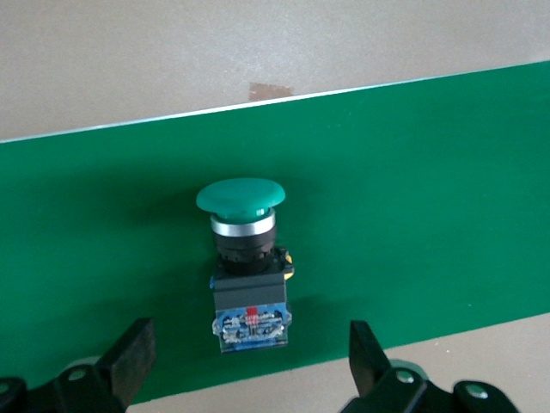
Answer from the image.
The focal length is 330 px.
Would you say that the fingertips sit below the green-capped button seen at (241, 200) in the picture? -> yes
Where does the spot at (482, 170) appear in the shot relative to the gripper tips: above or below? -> above
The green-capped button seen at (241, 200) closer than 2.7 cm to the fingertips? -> no
